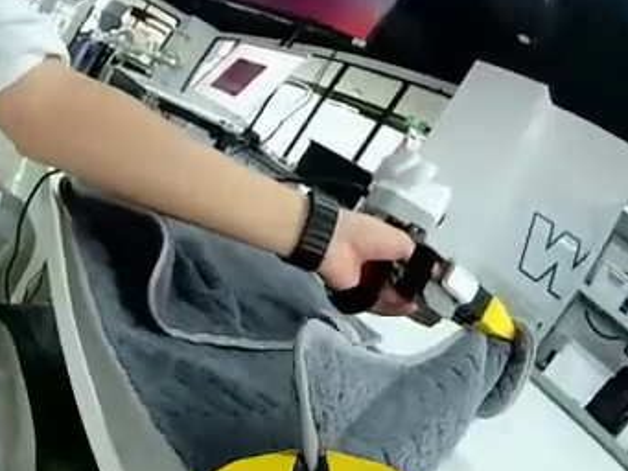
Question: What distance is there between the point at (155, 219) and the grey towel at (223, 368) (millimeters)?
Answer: roughly 142 mm

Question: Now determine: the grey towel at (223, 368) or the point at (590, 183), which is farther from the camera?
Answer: the point at (590, 183)

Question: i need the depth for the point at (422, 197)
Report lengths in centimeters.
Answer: roughly 33.0 cm

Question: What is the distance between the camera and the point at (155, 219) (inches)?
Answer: roughly 11.7 in

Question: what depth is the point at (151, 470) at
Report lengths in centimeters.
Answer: roughly 12.7 cm

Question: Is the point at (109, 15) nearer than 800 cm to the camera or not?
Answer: yes

